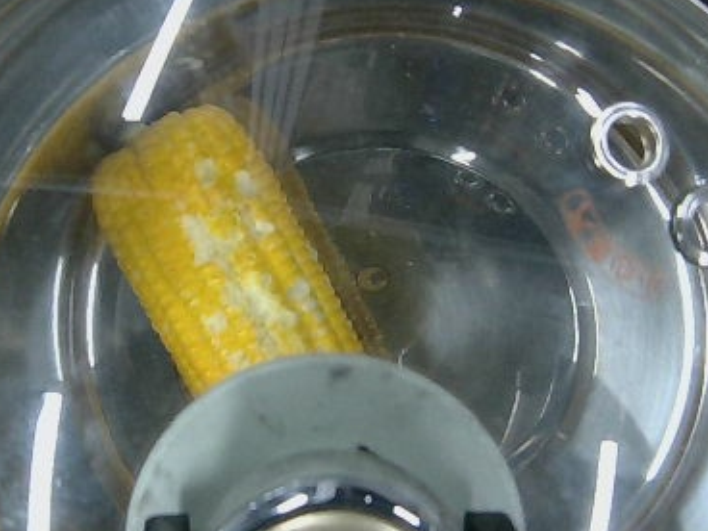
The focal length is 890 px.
<question>Which of these two is further from the camera: the spot at pixel (312, 455), the spot at pixel (568, 6)?
A) the spot at pixel (312, 455)
B) the spot at pixel (568, 6)</question>
<answer>B</answer>
<question>What is the depth value of the spot at pixel (181, 112)?
A) 0.241 m
B) 0.870 m
C) 0.458 m</question>
<answer>A</answer>
<question>Let me know the depth of the spot at pixel (278, 10).
A) 0.469 m
B) 0.224 m
C) 0.981 m
D) 2.052 m</question>
<answer>B</answer>
<question>How far is the spot at pixel (77, 237) from where the picture was taken?
A) 0.245 m
B) 0.413 m</question>
<answer>A</answer>
<question>Quick one: depth of the spot at pixel (324, 483)?
A) 0.141 m
B) 0.075 m
C) 0.264 m</question>
<answer>A</answer>
<question>In this image, is the spot at pixel (127, 401) over 0.63 m away from the camera?
A) Yes
B) No</question>
<answer>B</answer>
